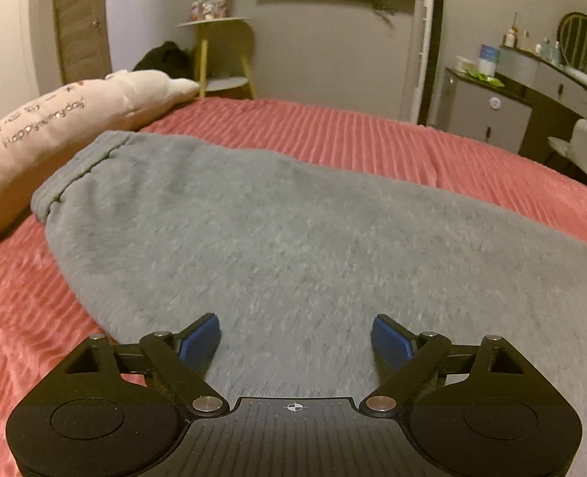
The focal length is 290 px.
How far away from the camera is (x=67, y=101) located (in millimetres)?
295

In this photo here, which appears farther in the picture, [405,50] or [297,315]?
[405,50]

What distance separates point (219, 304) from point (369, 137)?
31.7cm

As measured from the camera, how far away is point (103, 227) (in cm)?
21.2

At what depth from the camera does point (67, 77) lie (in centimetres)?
182.3

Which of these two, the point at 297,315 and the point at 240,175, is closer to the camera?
the point at 297,315

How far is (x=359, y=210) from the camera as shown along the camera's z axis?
256mm

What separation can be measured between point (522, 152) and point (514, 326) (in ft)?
5.02

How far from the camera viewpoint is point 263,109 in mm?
466

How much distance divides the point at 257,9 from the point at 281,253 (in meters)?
1.97

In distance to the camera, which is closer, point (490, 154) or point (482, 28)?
point (490, 154)

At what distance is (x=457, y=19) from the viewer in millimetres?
1106

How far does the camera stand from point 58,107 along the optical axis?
28.5 centimetres

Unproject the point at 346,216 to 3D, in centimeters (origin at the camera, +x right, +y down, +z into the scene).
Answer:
(4.5, -1.9, 25.0)

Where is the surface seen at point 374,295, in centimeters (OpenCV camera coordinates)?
(5.4, 3.8, 19.0)

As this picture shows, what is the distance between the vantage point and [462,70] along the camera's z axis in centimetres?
121.2

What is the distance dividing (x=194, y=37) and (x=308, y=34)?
78.7cm

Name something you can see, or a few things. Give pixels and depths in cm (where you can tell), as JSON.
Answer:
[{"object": "round mirror", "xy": [584, 39]}, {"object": "yellow side table", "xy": [203, 61], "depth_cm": 143.3}, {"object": "cream pillow", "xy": [57, 121], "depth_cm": 28.3}, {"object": "pink ribbed bedspread", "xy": [372, 129], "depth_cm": 41.4}, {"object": "grey dresser", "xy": [486, 105], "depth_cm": 107.5}, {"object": "ribbed waistband", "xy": [73, 168], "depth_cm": 24.6}]
